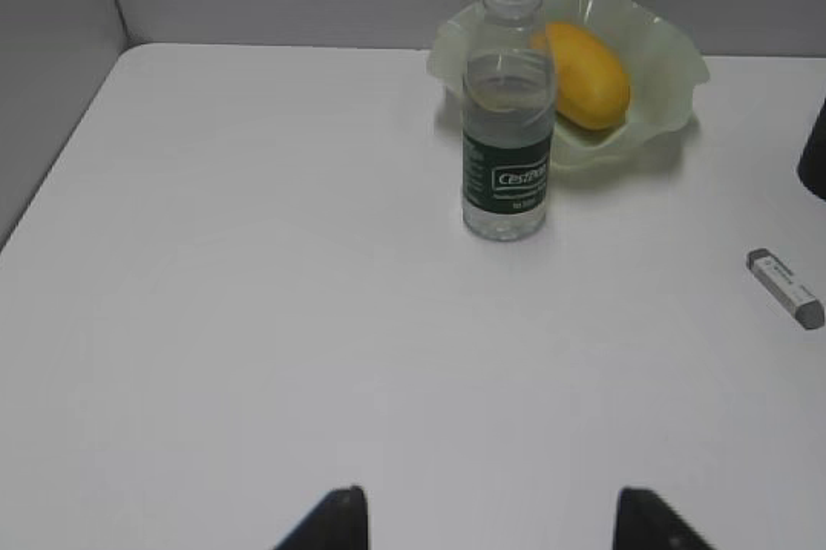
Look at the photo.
Does moving the eraser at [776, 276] to the image centre require decreasing its x-coordinate?
Answer:
yes
From which side should air be blown at the eraser to move it toward the photo's middle, right or left?
Answer:
right
Counting pixel rows from the top of the image, which of the bottle at [511, 83] or the eraser has the lower row index?
Answer:
the bottle
